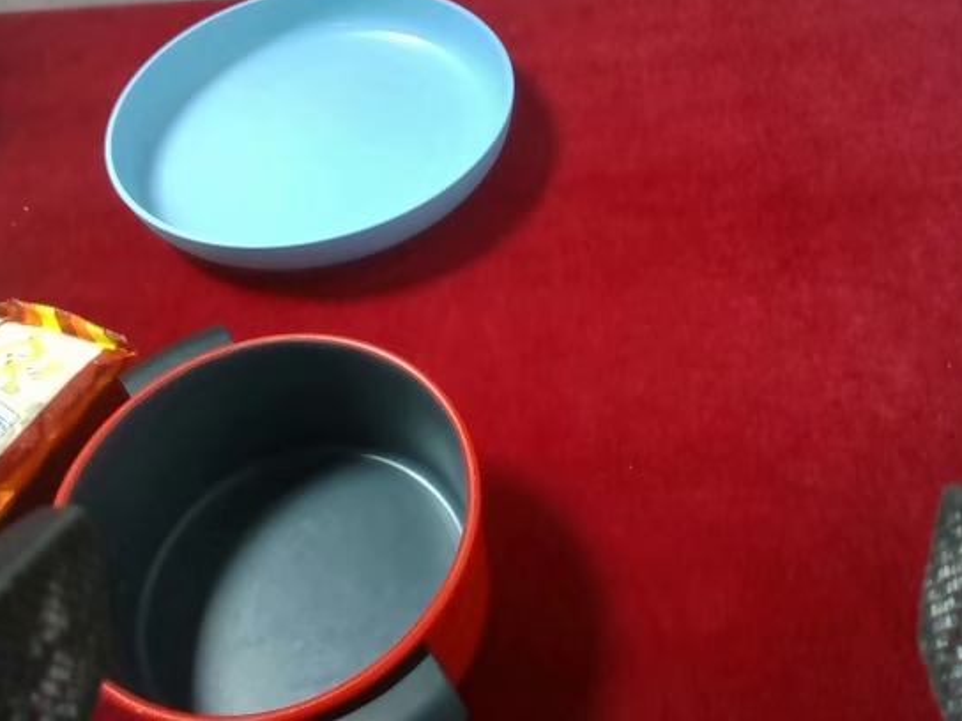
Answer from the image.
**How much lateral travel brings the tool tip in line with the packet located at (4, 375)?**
Best guess: 0.188 m to the left.

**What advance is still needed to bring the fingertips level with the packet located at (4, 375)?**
0.307 m more.

